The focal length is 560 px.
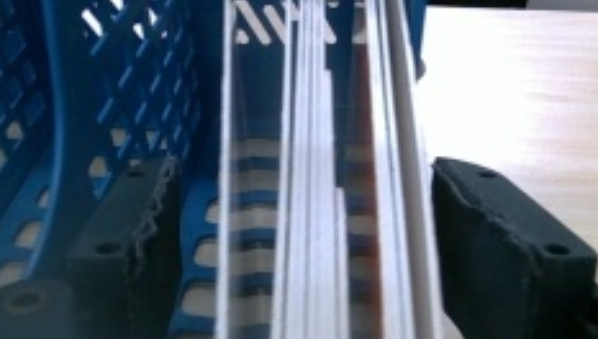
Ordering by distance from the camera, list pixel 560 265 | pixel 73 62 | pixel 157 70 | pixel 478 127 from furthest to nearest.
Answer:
1. pixel 478 127
2. pixel 157 70
3. pixel 73 62
4. pixel 560 265

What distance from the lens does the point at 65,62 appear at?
0.133 m

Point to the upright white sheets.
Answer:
(329, 245)

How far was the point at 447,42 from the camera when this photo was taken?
384 mm

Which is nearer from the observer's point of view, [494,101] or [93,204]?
[93,204]

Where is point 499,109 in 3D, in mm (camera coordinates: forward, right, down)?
(329, 114, -35)

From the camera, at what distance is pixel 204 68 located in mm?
276

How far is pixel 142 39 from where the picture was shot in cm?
19.0

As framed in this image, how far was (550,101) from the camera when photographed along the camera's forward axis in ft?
1.105

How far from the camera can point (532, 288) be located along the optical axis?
0.074 m

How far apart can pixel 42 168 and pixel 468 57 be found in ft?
0.880

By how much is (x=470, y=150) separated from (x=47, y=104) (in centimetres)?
22.4

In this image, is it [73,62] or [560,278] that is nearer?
[560,278]

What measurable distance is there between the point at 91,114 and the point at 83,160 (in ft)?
0.043

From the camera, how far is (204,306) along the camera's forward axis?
0.728ft

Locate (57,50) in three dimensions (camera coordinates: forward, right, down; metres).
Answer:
(0.129, -0.058, -0.029)

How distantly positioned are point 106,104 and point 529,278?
0.421ft

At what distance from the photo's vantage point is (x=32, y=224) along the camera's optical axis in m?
0.250
